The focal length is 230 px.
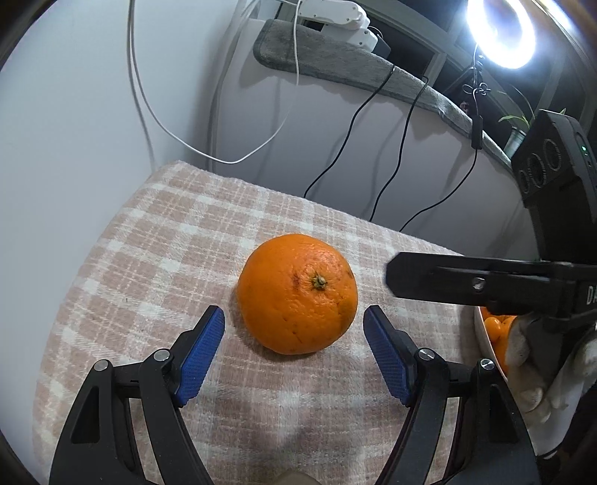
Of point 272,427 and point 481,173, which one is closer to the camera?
point 272,427

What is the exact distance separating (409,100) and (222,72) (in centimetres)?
30.5

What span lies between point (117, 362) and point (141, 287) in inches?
2.14

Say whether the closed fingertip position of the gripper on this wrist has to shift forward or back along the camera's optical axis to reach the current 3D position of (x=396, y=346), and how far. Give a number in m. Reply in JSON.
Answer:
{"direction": "back", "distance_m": 0.051}

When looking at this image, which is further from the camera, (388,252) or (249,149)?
(249,149)

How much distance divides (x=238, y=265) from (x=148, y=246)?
0.241 ft

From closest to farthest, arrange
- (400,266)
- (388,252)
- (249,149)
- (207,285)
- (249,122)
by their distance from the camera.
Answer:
1. (400,266)
2. (207,285)
3. (388,252)
4. (249,122)
5. (249,149)

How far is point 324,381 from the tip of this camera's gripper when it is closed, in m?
0.06

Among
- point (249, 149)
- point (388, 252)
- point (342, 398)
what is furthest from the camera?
point (249, 149)

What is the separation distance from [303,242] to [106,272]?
142mm

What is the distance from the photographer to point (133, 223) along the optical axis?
0.513 ft

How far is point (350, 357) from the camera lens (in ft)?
0.49

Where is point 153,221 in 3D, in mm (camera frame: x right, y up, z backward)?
(-118, 23, -166)

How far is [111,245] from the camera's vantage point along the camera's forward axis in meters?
0.14

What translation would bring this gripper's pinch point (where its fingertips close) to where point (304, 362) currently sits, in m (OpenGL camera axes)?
(0.007, -0.039, -0.006)

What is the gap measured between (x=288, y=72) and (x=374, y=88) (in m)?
0.14

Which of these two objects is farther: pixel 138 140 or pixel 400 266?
pixel 138 140

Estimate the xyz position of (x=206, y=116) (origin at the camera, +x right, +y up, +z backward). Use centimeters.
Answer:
(-14.5, 21.7, -31.3)

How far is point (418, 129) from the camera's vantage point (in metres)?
0.33

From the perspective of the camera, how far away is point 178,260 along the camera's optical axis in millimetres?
153

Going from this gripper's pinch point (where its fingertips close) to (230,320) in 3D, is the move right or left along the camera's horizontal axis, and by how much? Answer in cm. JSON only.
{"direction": "left", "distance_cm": 4.1}

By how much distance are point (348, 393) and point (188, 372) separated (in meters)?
0.11

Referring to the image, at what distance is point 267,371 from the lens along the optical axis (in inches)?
4.95

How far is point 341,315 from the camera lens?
0.12 meters

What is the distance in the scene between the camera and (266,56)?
24.5 cm

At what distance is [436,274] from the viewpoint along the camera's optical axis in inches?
3.11

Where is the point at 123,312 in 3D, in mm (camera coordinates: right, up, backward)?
(-110, -41, -114)
